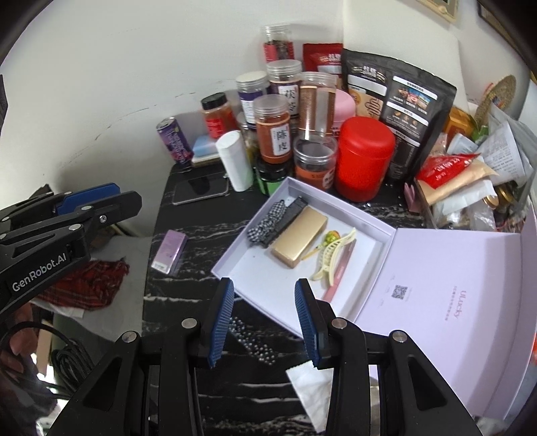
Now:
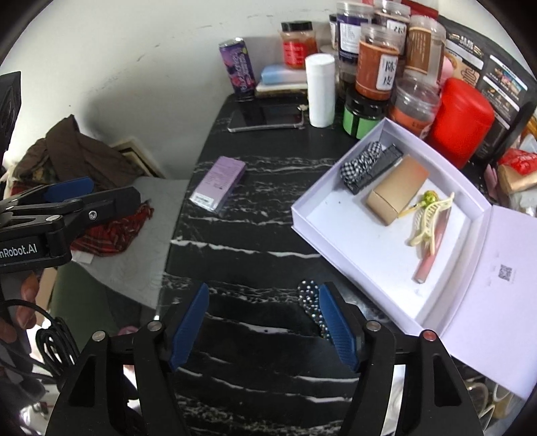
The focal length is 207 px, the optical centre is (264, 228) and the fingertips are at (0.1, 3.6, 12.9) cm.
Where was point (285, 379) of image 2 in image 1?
[232, 386]
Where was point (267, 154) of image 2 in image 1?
[202, 224]
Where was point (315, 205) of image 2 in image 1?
[235, 262]
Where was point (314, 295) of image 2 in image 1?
[237, 326]
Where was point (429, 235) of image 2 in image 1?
[327, 271]
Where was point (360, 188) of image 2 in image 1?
[269, 243]
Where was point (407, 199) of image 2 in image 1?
[304, 245]
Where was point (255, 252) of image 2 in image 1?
[199, 300]
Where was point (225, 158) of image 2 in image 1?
[172, 231]
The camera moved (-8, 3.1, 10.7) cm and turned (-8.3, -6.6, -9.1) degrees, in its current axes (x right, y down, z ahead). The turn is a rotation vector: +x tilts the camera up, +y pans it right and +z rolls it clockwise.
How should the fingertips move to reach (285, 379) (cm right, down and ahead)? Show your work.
Same point in image 1: (232, 386)
Lens distortion: too large to triangulate
Depth ≈ 19.5 cm
Right of the camera ≈ 2.5 cm
Down from the camera ≈ 17.6 cm
Offset = (right, down, depth) - fingertips = (2.5, 17.6, 19.5) - (0.1, 3.6, 12.9) = (2.4, 14.0, 6.6) cm
Would closing now pinch that exact spot? no
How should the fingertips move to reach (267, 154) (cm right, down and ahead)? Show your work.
Same point in image 1: (202, 224)
Lens distortion: too large to triangulate
Depth ≈ 32.2 cm
Right of the camera ≈ 0.6 cm
Down from the camera ≈ -12.1 cm
Offset = (right, down, depth) - fingertips = (0.6, -12.1, 32.2) - (0.1, 3.6, 12.9) = (0.5, -15.7, 19.3) cm
Would closing now pinch that exact spot? no
